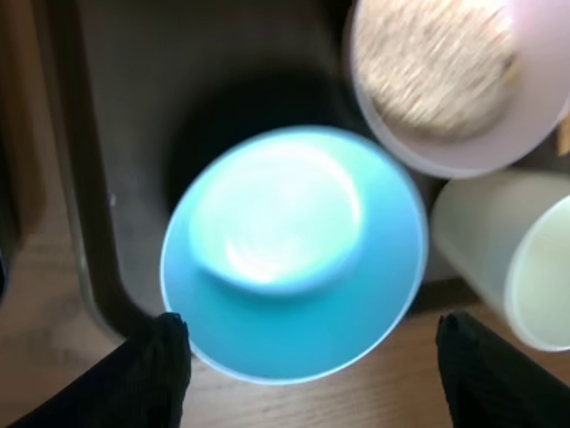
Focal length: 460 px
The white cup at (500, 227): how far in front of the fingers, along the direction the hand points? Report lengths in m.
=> 0.106 m.
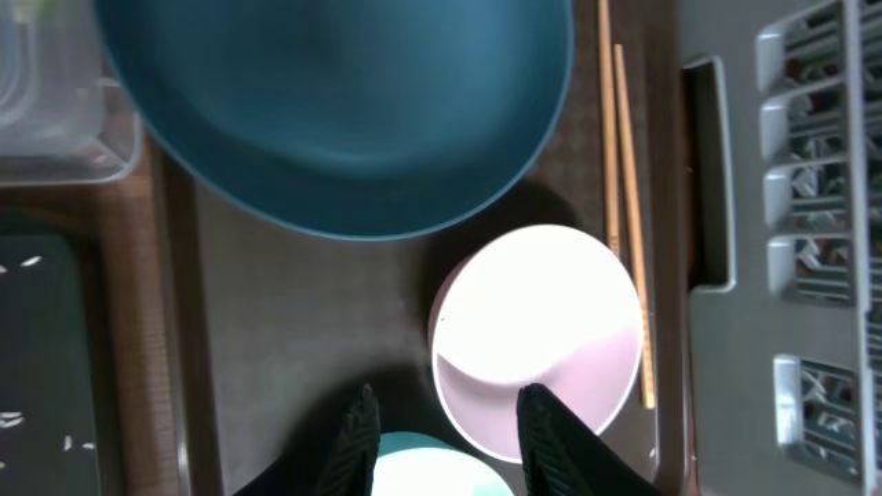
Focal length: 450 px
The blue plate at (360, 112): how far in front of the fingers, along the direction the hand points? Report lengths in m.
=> 0.176 m.
